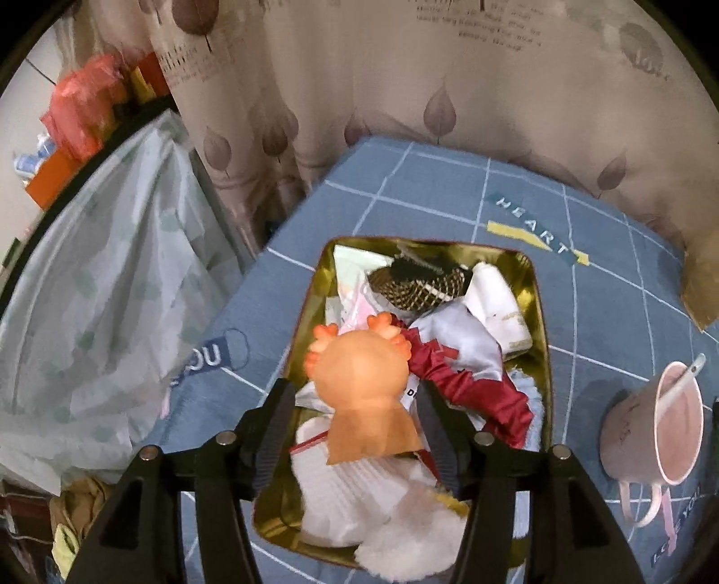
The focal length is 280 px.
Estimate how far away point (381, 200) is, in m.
0.313
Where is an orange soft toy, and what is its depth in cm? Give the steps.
Location: (358, 372)
Opposite edges: (318, 396), (406, 380)
Size in the image = √((406 − 318)² + (396 − 380)²) = 89 px
Real size ≈ 4.7 cm
Distance from the camera = focal length × real size / size in the image = 280 × 4.7 / 89 = 14.8 cm
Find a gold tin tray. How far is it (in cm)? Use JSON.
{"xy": [278, 506], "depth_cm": 15.3}
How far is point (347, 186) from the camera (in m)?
0.329
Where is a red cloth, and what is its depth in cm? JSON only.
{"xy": [508, 414], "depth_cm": 12.1}
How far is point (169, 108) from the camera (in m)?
0.382
